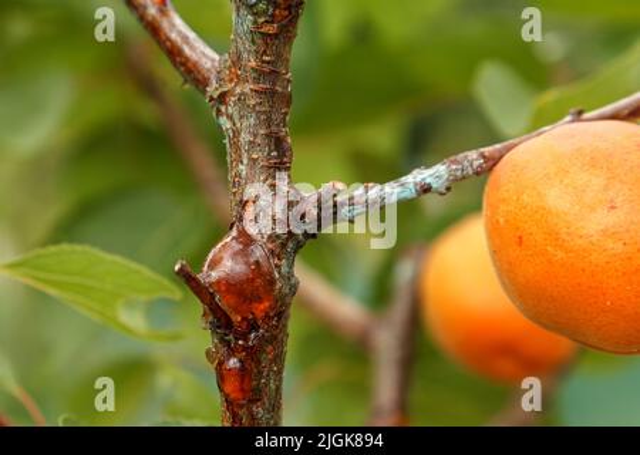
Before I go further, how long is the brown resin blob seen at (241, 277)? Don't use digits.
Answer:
twenty millimetres
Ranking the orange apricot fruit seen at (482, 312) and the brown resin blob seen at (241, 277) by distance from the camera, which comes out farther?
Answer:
the orange apricot fruit
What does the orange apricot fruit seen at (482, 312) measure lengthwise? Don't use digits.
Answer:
fifty-one millimetres
